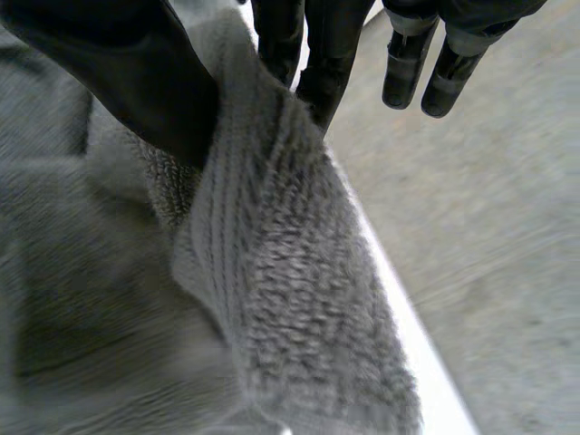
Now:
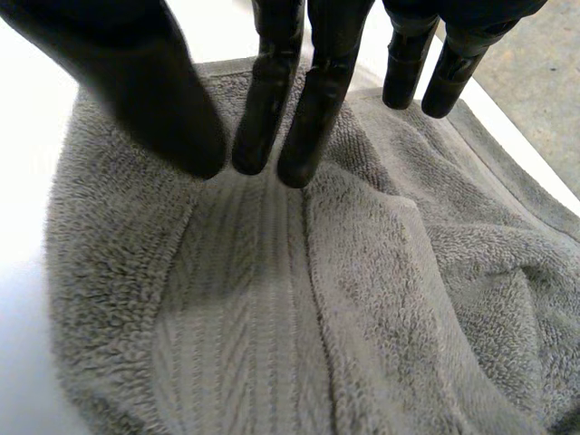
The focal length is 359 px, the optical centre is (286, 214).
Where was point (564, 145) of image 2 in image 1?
[405, 251]
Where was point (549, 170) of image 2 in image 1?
[390, 274]
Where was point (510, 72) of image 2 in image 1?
[371, 172]
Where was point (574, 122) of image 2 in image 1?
[415, 231]
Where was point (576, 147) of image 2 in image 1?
[415, 254]
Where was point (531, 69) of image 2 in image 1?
[387, 174]
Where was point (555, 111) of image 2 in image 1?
[401, 217]
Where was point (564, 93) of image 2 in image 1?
[409, 203]
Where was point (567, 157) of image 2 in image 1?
[407, 262]
